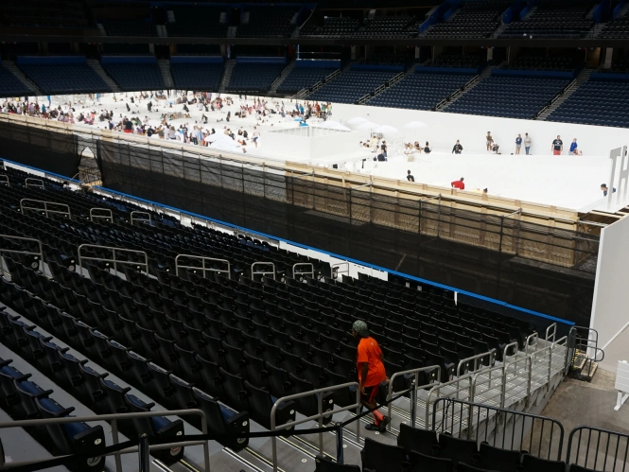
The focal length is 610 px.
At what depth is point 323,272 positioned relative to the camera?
653 inches

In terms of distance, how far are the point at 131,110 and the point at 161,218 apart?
2938cm

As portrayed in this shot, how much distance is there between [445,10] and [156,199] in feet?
113

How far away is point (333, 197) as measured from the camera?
16.8 m

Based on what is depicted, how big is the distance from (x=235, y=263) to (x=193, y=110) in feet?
113

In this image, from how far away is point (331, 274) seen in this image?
1677cm

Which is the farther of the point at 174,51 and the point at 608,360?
the point at 174,51

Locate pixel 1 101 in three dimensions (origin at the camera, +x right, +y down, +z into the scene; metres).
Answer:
(-22.26, -9.62, 46.42)

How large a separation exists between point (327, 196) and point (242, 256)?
2.96 metres

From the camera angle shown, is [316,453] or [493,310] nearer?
[316,453]

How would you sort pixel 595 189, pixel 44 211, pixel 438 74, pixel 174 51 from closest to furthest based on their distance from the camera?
1. pixel 44 211
2. pixel 595 189
3. pixel 438 74
4. pixel 174 51

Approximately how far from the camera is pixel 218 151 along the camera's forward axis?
21.7 m

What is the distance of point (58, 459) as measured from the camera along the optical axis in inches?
180

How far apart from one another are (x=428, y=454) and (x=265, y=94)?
48.4 metres

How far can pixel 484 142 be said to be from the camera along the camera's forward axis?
3185cm

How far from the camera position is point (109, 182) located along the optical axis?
82.2ft

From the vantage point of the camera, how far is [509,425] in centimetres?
980

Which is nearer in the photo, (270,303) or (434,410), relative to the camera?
(434,410)

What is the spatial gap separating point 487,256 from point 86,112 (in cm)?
3811

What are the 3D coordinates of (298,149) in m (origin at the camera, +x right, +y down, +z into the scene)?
(-0.70, -3.89, 27.94)

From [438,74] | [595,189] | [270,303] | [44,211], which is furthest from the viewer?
[438,74]

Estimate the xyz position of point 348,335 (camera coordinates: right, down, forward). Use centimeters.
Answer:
(57, 163, 1009)

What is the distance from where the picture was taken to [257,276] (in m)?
15.1
